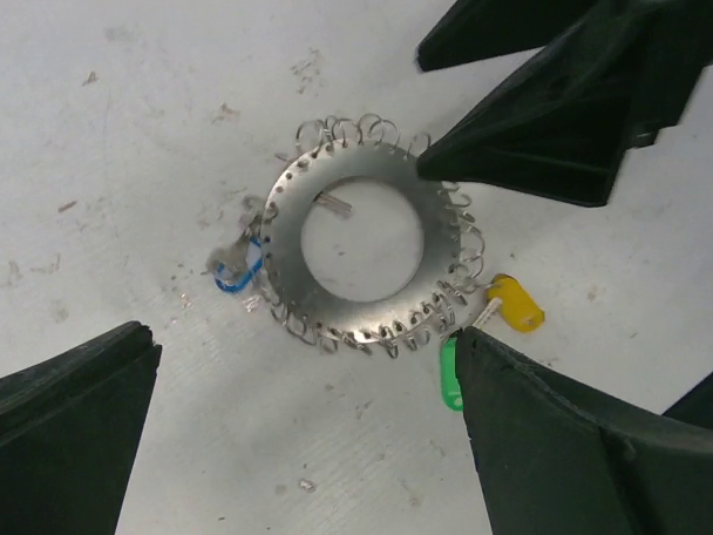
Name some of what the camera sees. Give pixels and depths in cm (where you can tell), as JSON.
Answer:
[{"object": "keyring", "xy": [294, 241]}, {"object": "blue-tagged key", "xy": [233, 268], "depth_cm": 33.6}]

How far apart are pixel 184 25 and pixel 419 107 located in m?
0.182

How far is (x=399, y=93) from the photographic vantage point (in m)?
0.385

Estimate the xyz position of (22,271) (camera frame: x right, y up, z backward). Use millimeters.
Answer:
(-214, -3, -309)

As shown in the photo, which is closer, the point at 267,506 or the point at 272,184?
the point at 267,506

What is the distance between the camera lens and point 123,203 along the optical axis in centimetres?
32.9

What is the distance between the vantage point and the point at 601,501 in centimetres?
7.2

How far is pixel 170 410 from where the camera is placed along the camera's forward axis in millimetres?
312

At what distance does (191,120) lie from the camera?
13.74 inches

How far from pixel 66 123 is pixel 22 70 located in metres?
0.049

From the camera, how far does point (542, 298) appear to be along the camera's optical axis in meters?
0.377

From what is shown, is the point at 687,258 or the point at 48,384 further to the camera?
the point at 687,258

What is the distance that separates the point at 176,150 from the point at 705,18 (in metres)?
0.296

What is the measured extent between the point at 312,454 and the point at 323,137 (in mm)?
217

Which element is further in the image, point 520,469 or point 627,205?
point 627,205

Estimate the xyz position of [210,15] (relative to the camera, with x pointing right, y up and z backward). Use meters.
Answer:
(-0.107, 0.185, -0.367)

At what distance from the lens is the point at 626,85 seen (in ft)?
0.539

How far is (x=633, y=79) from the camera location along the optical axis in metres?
0.160
